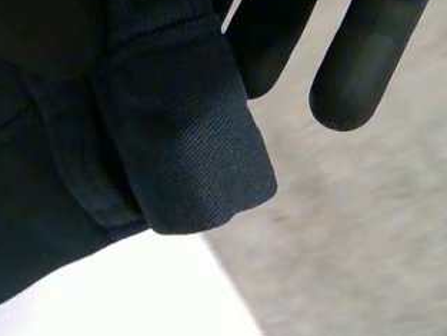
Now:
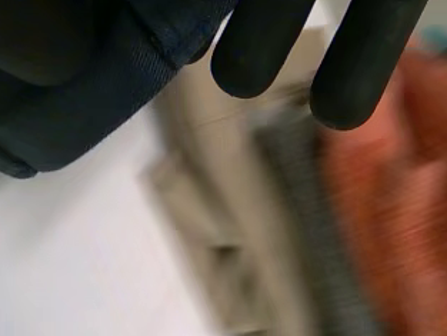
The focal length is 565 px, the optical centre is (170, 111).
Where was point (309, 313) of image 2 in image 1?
out of view
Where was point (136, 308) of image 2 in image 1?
out of view
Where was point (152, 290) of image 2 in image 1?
out of view
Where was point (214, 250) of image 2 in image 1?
out of view
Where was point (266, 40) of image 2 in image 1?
moved
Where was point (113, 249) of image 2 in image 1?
out of view
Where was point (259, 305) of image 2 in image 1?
out of view
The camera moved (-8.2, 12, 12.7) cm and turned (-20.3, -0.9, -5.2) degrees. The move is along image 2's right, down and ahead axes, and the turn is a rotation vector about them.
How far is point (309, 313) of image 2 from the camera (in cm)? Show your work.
Same point in image 1: out of view, so can't triangulate
Estimated depth ≈ 26.3 cm
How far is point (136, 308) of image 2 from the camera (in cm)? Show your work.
Same point in image 1: out of view, so can't triangulate
Estimated depth ≈ 24.8 cm
